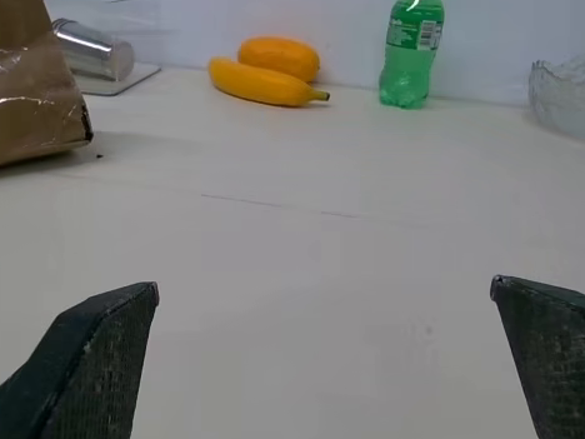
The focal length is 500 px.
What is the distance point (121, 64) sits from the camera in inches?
23.81

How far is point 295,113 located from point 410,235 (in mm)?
286

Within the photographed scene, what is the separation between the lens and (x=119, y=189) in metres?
0.34

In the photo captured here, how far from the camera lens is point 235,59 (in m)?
0.70

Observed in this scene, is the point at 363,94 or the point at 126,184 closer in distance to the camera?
the point at 126,184

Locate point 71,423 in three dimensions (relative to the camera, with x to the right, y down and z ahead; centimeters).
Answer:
(-2.9, 2.7, 6.2)

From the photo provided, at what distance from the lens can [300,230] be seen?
1.015ft

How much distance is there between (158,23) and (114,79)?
144 millimetres

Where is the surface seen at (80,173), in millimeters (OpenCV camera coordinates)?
(-156, -34, 362)

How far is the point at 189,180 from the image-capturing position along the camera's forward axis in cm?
36.4

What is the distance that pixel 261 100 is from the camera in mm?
578

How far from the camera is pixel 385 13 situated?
65.2 centimetres

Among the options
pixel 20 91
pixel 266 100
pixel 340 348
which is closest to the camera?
pixel 340 348

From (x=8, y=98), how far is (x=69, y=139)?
4.7 cm

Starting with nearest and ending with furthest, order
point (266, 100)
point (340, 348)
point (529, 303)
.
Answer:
point (529, 303) → point (340, 348) → point (266, 100)

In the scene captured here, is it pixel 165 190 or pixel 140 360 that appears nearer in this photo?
pixel 140 360

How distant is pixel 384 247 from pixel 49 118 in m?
0.25

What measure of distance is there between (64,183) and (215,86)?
32.9cm

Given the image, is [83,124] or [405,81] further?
[405,81]

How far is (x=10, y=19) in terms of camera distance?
339 millimetres

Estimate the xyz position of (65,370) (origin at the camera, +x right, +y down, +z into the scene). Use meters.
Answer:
(-0.030, 0.020, 0.063)

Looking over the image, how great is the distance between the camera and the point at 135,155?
1.312 feet

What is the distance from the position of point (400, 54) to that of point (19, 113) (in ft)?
1.37
